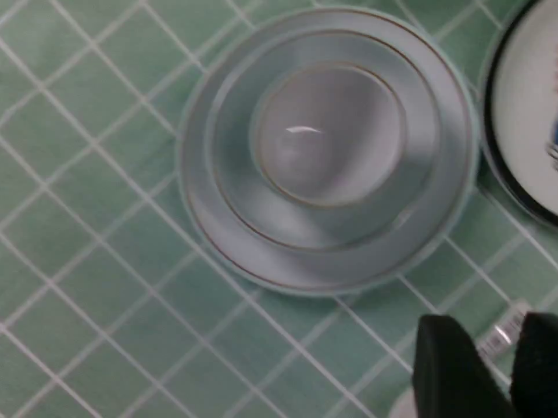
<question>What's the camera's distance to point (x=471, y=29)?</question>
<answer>331 millimetres, roughly.</answer>
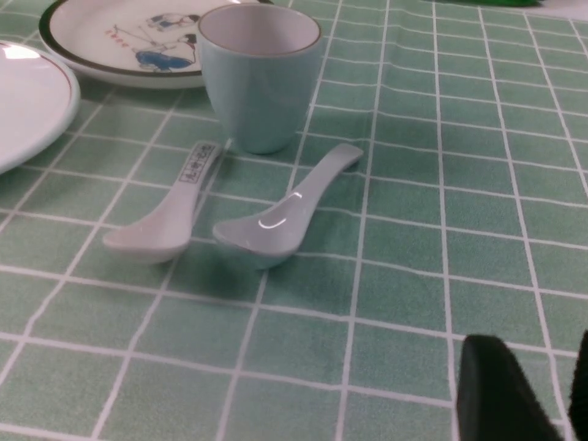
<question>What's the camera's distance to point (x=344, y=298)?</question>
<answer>287 millimetres, roughly.</answer>
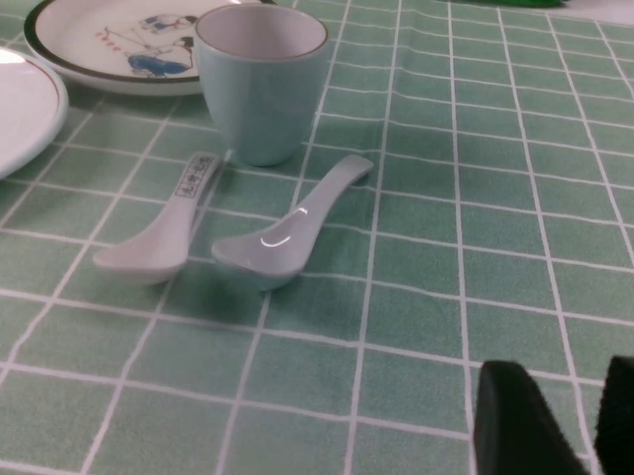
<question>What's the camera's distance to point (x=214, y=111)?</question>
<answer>350 millimetres, roughly.</answer>
